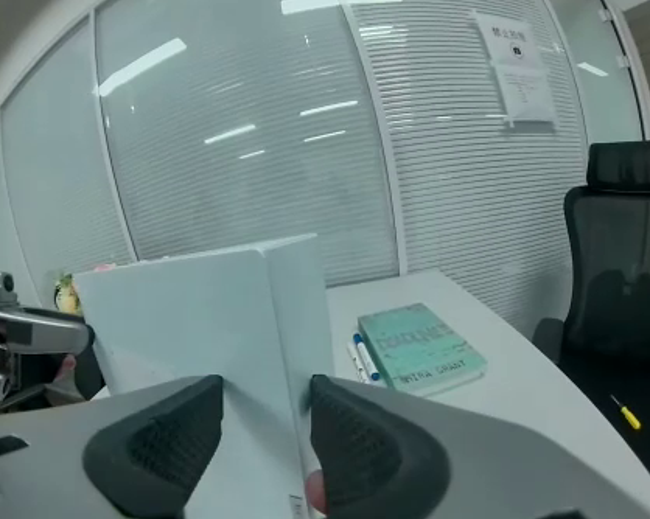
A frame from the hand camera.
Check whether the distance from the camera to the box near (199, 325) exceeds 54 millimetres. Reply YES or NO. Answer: YES.
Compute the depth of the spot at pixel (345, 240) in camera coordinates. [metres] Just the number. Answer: 0.900
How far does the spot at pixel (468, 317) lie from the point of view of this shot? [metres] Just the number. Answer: 0.583
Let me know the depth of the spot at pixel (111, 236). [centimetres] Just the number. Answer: 81.5
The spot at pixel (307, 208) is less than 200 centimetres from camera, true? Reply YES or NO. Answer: YES.
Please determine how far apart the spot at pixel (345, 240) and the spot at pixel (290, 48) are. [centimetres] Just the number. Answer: 75.2
